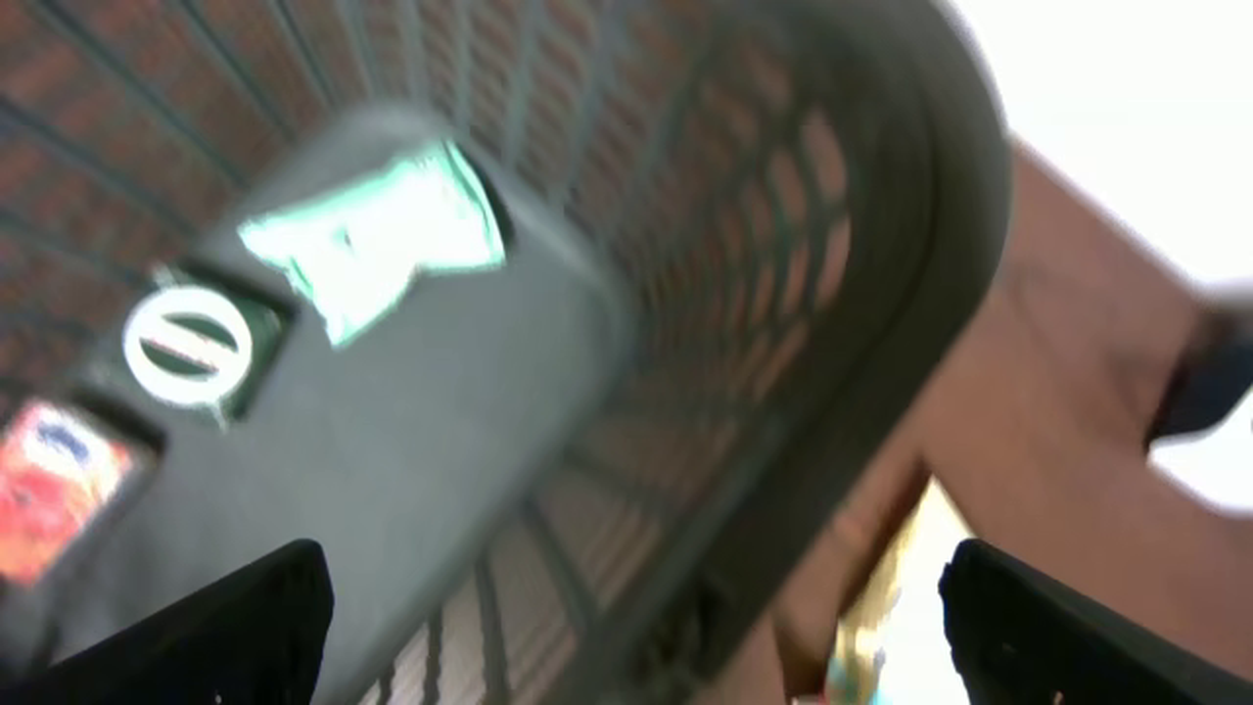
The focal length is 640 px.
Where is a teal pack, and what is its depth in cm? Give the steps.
Position in the image: (398, 228)
Opposite edges: (291, 285), (484, 189)
Size in pixels = √((484 - 291)² + (285 - 189)²) = 216 px
Physical size ≈ 11.6 cm
Distance = focal length · physical size / size in pixels = 640 · 11.6 / 216 = 34.4 cm
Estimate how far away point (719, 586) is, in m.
0.134
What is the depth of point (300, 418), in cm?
34.8
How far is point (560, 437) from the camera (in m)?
0.370
